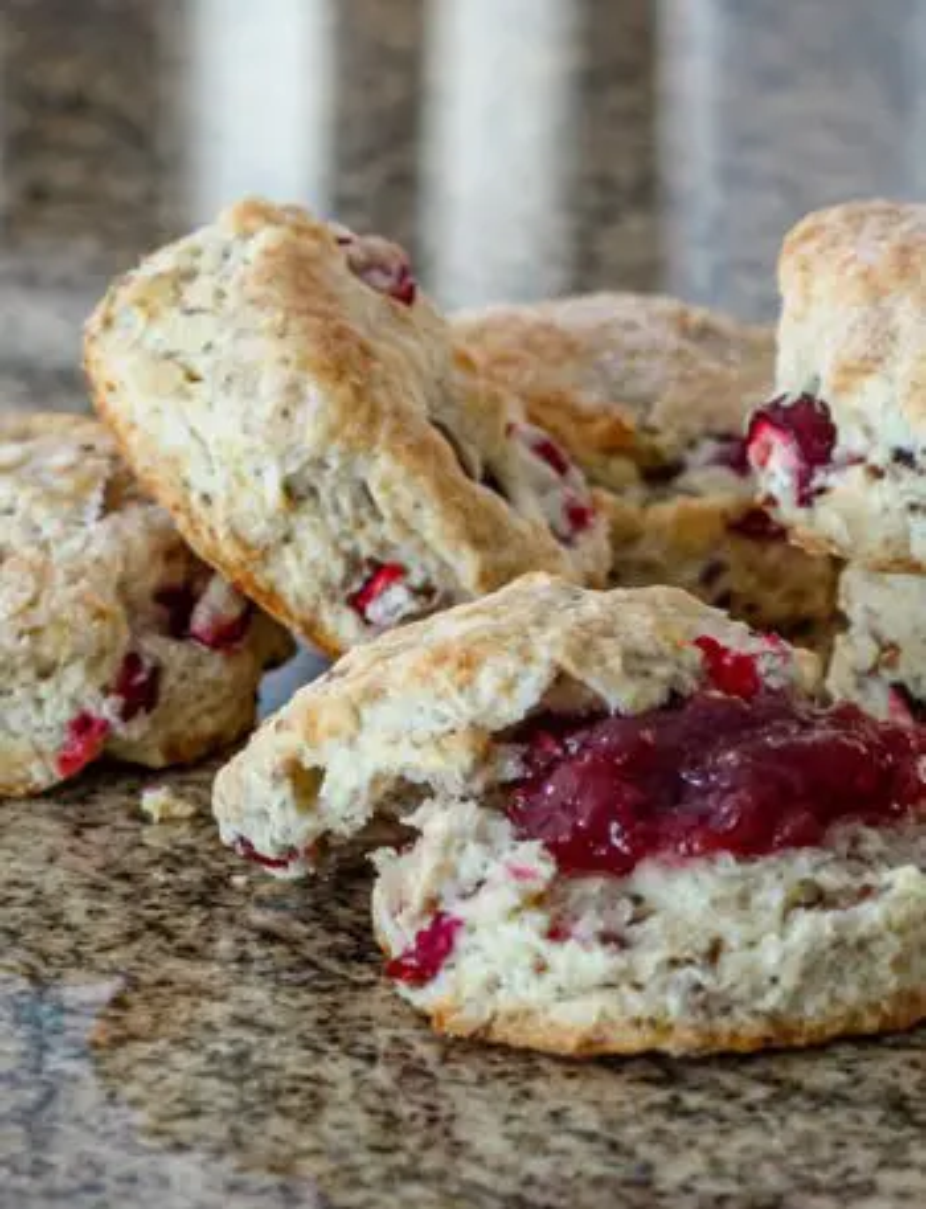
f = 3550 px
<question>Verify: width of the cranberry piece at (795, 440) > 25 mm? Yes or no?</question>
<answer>No.</answer>
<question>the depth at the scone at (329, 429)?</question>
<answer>That's 415 mm.</answer>
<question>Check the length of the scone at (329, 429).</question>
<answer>Looks like 68 mm.</answer>
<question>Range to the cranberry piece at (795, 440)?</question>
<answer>Roughly 421 mm.</answer>
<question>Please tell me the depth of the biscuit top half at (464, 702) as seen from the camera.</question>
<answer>368 mm.</answer>
